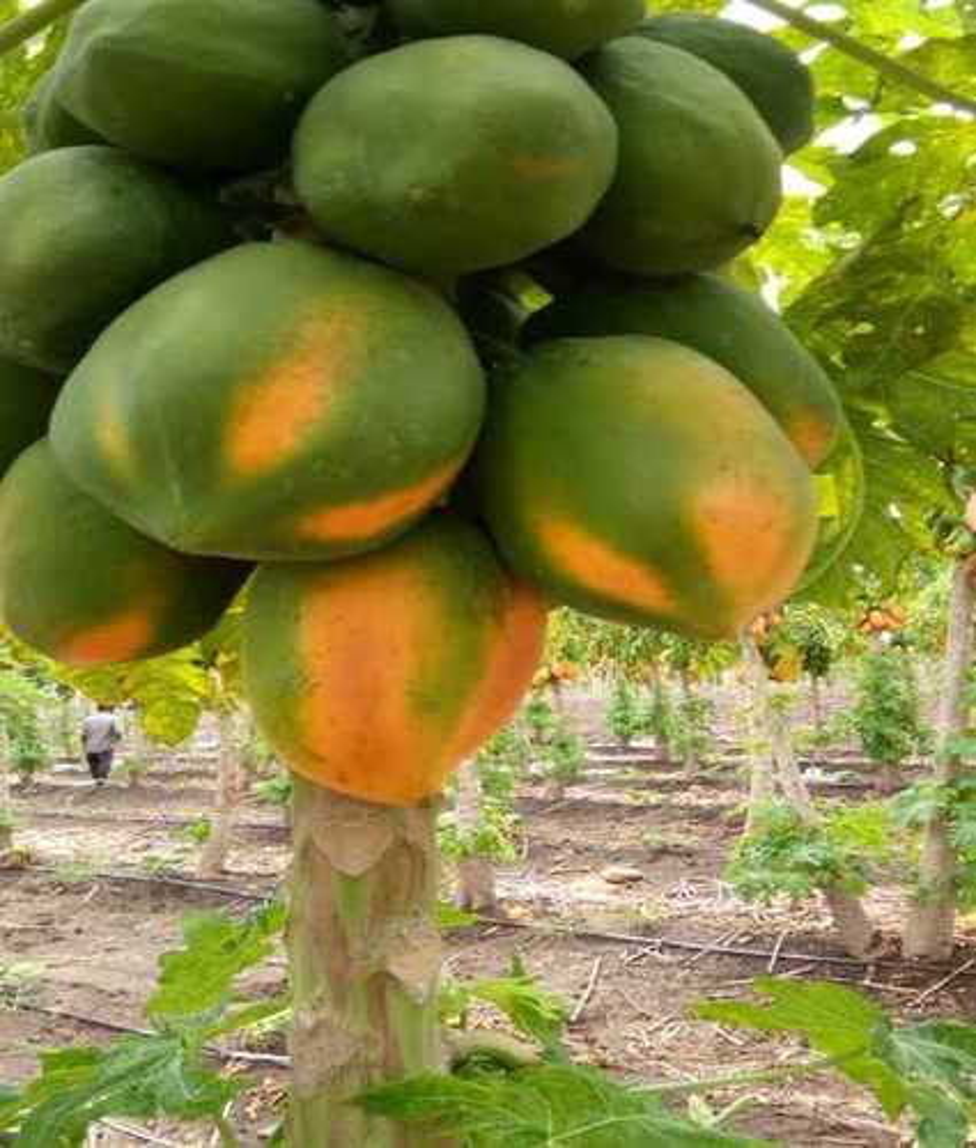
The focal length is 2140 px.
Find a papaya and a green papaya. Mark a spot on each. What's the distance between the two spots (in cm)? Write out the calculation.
Papaya: at (276, 407), depth ≈ 99.2 cm
Green papaya: at (644, 487), depth ≈ 100.8 cm
Offset across the image ≈ 17.5 cm
Depth offset = 100.8 - 99.2 = 1.6 cm
Straight-line distance = √(offset across the image² + depth offset²) = √(17.5² + 1.6²) = 17.6 cm
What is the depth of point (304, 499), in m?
0.996
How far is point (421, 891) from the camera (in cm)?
108.1
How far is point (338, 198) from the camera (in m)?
1.013
